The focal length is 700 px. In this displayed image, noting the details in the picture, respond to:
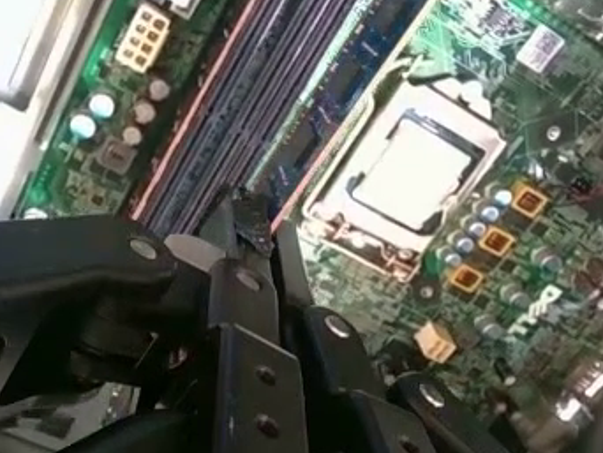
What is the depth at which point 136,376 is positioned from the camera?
10.8 cm

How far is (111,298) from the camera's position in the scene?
0.332 feet

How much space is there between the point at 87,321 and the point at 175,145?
132 mm

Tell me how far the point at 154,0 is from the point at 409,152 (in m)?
0.10

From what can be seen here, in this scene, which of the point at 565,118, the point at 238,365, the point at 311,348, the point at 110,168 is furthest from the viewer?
the point at 565,118

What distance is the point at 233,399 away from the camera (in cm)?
8.3

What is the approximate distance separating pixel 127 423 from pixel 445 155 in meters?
0.20

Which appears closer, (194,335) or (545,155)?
(194,335)

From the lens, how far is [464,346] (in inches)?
11.78

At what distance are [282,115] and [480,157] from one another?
0.07 metres

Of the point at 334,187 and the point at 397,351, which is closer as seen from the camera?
the point at 334,187

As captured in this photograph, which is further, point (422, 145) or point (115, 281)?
point (422, 145)

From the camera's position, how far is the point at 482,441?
0.11 m

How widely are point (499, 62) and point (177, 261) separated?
0.17 meters

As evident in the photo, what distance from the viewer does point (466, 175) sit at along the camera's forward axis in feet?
0.85

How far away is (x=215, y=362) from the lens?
0.303 feet

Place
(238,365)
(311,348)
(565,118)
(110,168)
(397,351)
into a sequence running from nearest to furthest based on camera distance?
(238,365) < (311,348) < (110,168) < (565,118) < (397,351)

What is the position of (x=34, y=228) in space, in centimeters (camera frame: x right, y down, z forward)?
(-3.9, 0.0, 9.9)

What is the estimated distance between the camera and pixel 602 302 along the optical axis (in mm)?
289

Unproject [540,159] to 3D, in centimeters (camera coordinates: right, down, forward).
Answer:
(8.6, -2.4, 26.7)

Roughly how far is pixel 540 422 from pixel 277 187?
0.19 metres

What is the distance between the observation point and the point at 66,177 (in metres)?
0.24

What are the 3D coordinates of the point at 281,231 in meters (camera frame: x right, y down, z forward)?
(-0.005, 0.001, 0.157)
